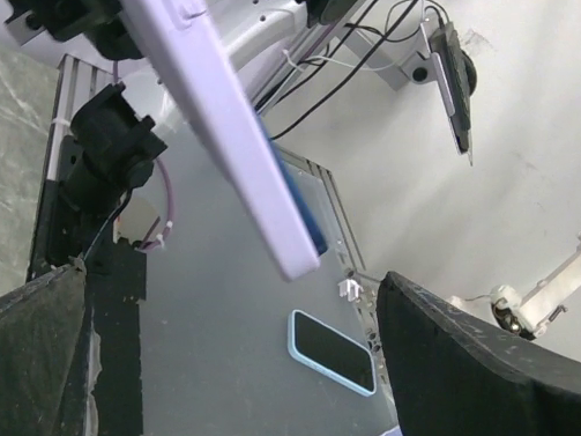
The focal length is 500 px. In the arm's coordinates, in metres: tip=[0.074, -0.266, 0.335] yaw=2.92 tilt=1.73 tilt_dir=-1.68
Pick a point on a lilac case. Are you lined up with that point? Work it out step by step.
Lilac case: pixel (168, 22)
Going straight down, the gripper lands at: (230, 277)
Offset right in the image ≈ -0.051 m
Offset up in the image ≈ 0.003 m
Image right, in the arm's axes = (cos(yaw), sin(yaw)) = (cos(2.92), sin(2.92)) = (-0.976, 0.220)
Image up, in the arm's axes = (-sin(yaw), cos(yaw)) = (-0.220, -0.976)
Move = offset right × image right + offset up × image up = -0.051 × (-0.976, 0.220) + 0.003 × (-0.220, -0.976) = (0.049, -0.014) m
Goal = tip + move = (0.074, -0.266) + (0.049, -0.014) = (0.123, -0.280) m
Length of the move = √(0.049² + (-0.014)²) = 0.051 m
Lined up (within 0.02 m)? 0.051 ≥ 0.02, so no
